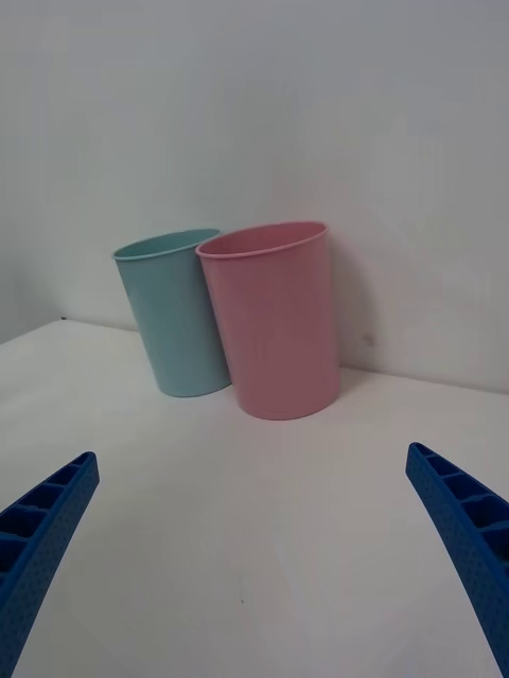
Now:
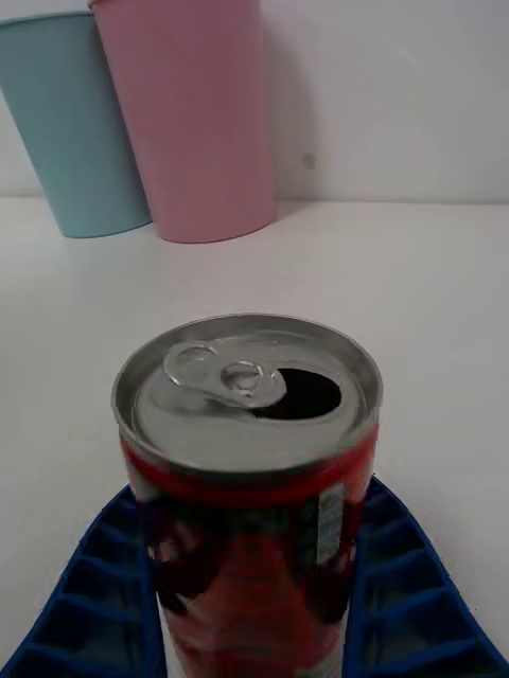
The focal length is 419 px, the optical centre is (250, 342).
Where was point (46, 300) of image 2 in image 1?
[148, 475]
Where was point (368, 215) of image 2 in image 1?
[421, 401]
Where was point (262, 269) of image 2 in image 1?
[324, 465]
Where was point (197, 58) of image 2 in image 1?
[276, 296]
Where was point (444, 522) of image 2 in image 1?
out of view
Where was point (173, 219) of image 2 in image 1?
[251, 399]
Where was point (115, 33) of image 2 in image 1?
[214, 276]
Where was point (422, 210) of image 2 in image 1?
[471, 399]
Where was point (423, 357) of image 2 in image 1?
[452, 607]
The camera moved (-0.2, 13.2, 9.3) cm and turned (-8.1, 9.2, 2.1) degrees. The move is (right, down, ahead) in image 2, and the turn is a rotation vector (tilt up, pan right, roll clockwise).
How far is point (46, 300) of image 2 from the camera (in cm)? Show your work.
Match in image 1: (148, 475)
Lens distortion: small
Without the rotation = (148, 475) rotated by (8.1, -9.2, -2.1) degrees = (82, 422)
Disparity in y = 422 - 300 = 122 px
Pixels from centre = 422 - 342 = 80 px
Depth = (focal length · move down - pixels from centre · move ahead) / disparity = (419 · 13.2 - 80 · 9.3) / 122 = (5530.8 - 744) / 122 = 4786.8 / 122 = 39.2 cm
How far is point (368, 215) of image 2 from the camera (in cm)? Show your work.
Match in image 1: (421, 401)
Lens distortion: small
Without the rotation = (421, 401) rotated by (8.1, -9.2, -2.1) degrees = (346, 335)
Disparity in y = 335 - 215 = 120 px
Pixels from centre = 335 - 342 = -7 px
Depth = (focal length · move down - pixels from centre · move ahead) / disparity = (419 · 13.2 - (-7) · 9.3) / 120 = (5530.8 - (-65.1)) / 120 = 5595.9 / 120 = 46.6 cm
